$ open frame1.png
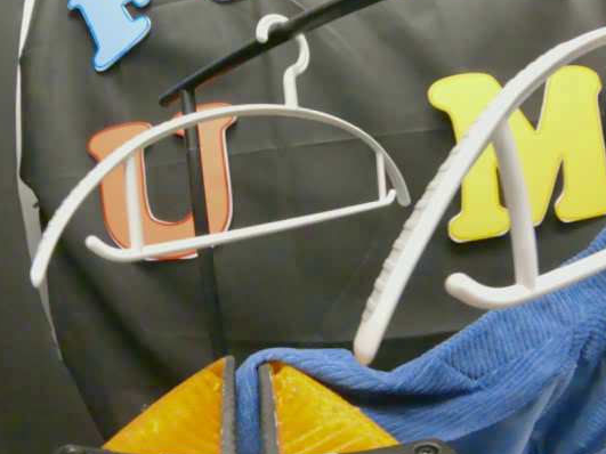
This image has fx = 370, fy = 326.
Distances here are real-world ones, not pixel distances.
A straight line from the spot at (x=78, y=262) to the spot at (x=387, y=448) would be 27.9 inches long.
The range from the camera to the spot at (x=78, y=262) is 24.2 inches.
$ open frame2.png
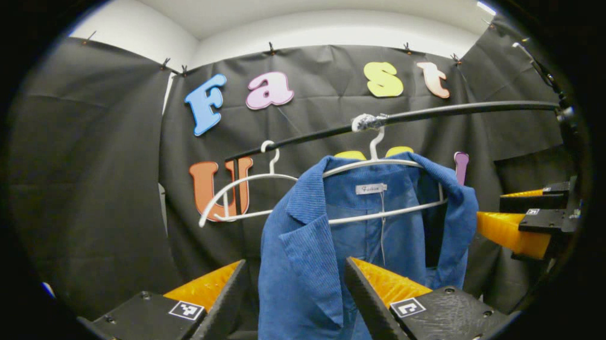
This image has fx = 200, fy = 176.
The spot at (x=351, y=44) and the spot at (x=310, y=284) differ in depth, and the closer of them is the spot at (x=310, y=284).
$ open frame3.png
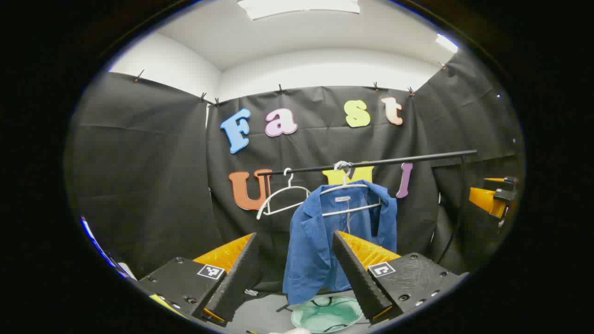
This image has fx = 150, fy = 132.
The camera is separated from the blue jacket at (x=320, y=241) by 16.1 inches.
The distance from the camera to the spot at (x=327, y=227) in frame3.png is 18.0 inches.
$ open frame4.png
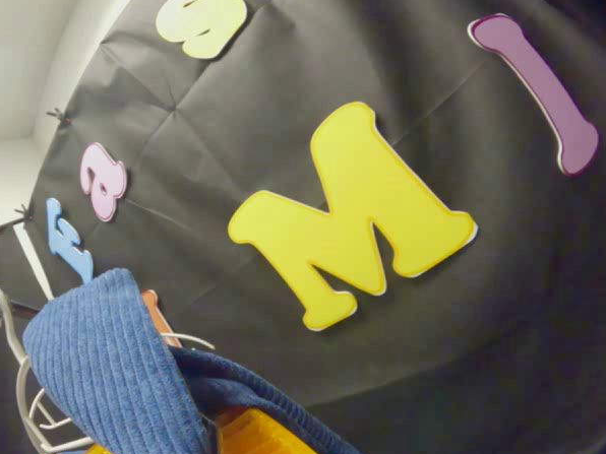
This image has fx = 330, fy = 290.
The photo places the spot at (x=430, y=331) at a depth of 19.5 inches.
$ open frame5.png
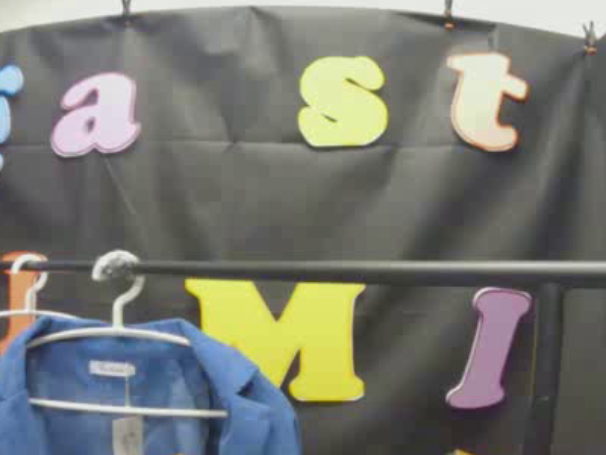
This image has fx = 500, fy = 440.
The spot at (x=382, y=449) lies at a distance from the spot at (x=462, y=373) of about 9.9 inches.
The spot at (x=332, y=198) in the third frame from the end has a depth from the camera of 18.6 inches.
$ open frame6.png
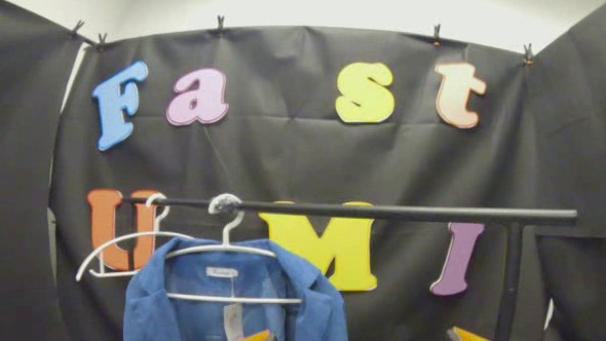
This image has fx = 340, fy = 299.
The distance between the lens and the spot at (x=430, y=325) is 36.2 inches.
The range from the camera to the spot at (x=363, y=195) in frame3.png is 18.4 inches.
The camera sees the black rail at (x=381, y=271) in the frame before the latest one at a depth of 13.3 inches.
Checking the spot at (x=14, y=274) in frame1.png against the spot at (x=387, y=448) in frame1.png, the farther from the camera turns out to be the spot at (x=14, y=274) in frame1.png.
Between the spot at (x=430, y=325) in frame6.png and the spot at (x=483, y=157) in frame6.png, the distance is 26.5 inches.
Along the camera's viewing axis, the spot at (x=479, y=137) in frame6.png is 39.9 inches out.
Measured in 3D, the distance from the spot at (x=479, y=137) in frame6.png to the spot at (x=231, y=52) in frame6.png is 37.8 inches.
